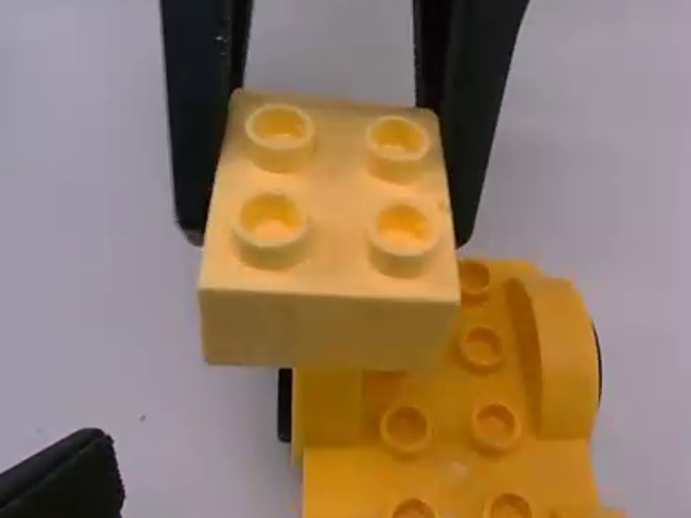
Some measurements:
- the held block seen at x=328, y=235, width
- About 1.2 in
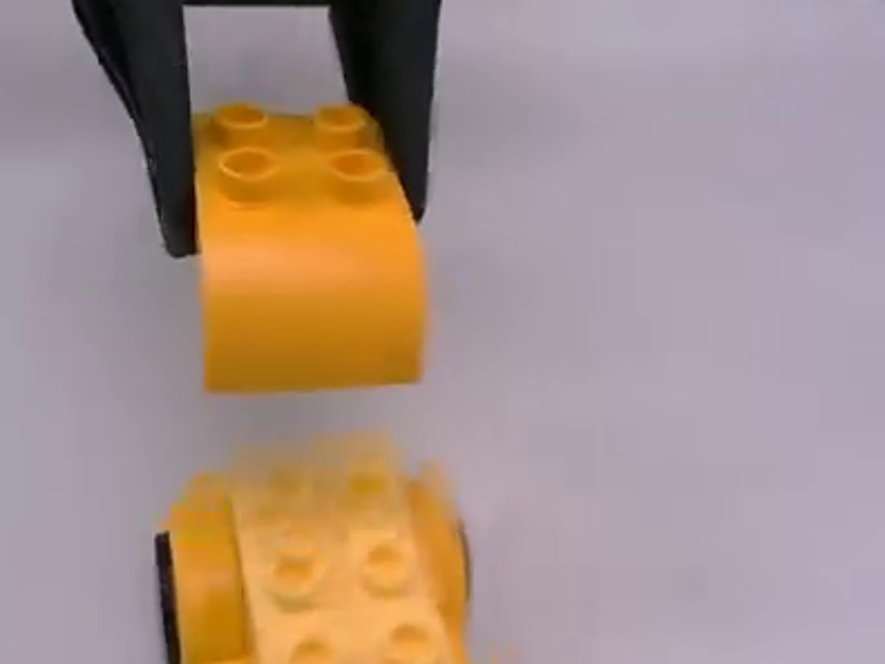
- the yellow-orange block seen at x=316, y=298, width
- About 1.2 in
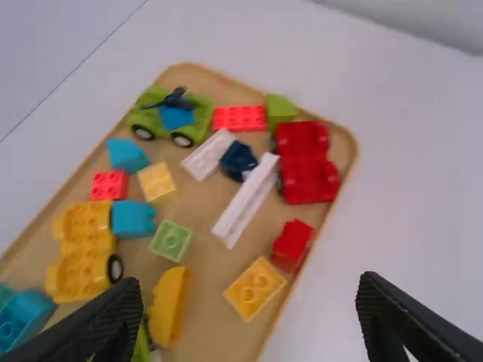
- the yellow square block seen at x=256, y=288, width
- About 1.3 in
